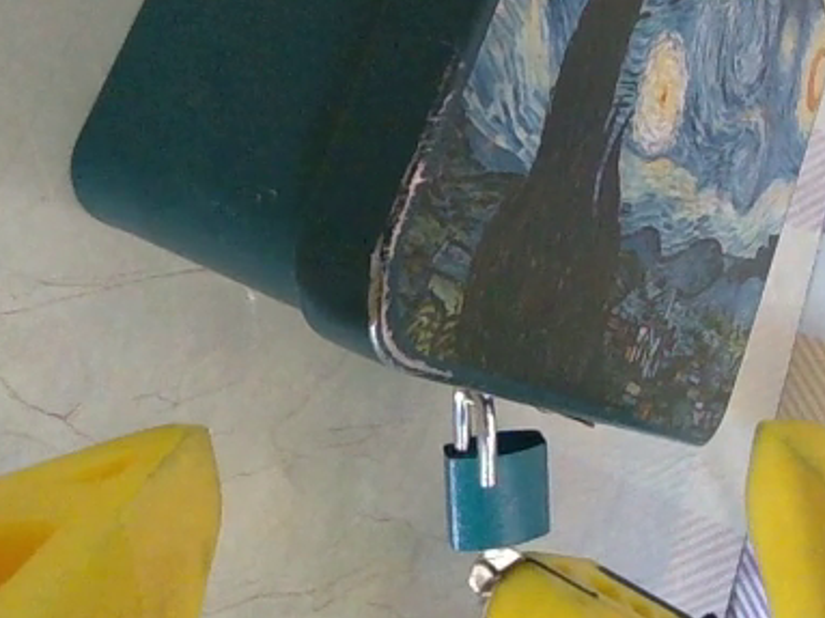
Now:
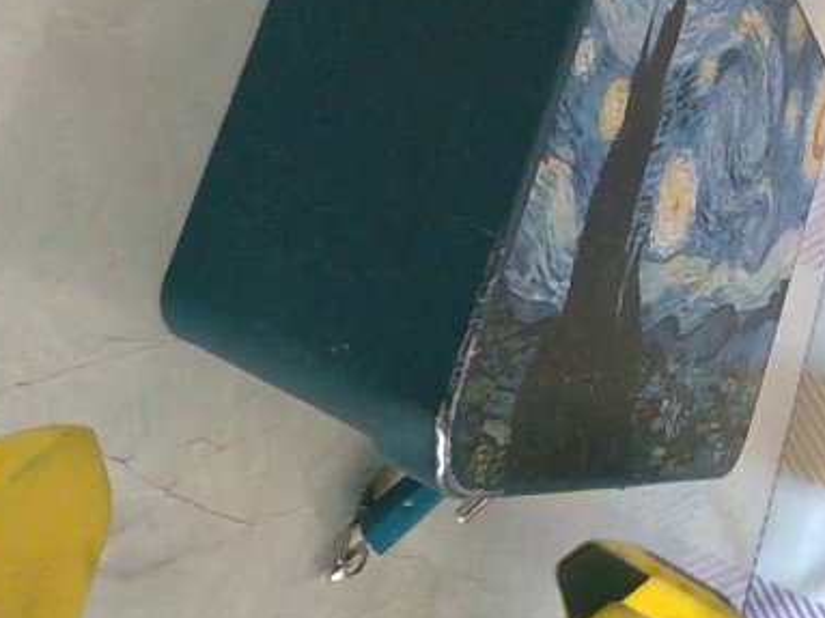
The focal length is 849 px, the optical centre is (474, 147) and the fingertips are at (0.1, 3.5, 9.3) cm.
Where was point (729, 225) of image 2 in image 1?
[718, 145]
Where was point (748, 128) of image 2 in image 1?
[742, 39]
